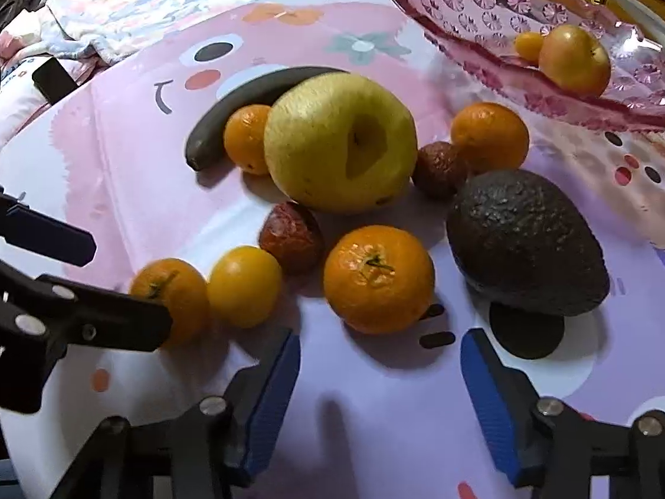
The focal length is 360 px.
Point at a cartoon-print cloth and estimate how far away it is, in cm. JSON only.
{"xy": [380, 496], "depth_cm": 11.5}
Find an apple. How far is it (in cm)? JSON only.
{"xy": [341, 142], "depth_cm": 13.9}
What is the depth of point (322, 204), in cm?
15.5
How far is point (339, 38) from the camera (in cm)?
30.6
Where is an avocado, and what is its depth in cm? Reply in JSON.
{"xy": [524, 246], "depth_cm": 12.7}
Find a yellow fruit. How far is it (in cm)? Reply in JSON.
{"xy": [246, 276], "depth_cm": 13.6}
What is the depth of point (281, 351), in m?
0.101
